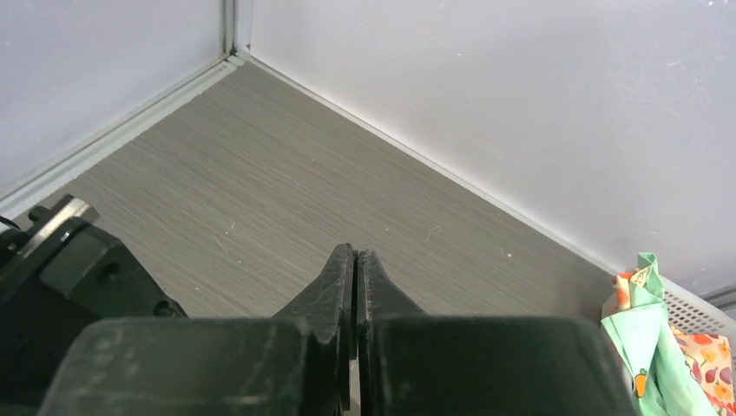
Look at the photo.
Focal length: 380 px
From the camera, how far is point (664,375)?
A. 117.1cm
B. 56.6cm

B.

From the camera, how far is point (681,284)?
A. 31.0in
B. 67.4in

A.

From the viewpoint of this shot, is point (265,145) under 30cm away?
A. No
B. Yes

A.

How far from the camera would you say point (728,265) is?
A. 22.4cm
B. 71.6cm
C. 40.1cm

B.

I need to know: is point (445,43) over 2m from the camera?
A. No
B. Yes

A.

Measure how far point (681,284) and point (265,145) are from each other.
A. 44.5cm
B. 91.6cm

B.

